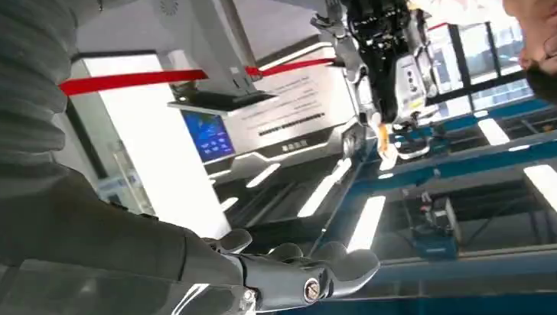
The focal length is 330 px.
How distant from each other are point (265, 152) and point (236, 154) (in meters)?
0.875

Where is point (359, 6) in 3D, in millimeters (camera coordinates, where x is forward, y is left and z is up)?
(1999, -493, 911)

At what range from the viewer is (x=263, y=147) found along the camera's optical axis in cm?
864.5

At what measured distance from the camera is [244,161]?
8.849 meters

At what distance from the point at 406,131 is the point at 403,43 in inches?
22.33

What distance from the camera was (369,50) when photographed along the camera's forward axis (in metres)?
2.068

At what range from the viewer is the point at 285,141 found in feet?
27.512

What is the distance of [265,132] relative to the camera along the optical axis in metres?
8.525

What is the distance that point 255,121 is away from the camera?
854.4 cm

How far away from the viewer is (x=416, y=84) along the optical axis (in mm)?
2061

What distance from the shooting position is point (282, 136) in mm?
8373

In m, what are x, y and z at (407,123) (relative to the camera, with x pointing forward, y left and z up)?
(2.179, -0.857, 0.226)

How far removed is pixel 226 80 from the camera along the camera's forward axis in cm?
146.5

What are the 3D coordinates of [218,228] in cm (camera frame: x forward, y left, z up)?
(400.9, 72.3, -85.8)
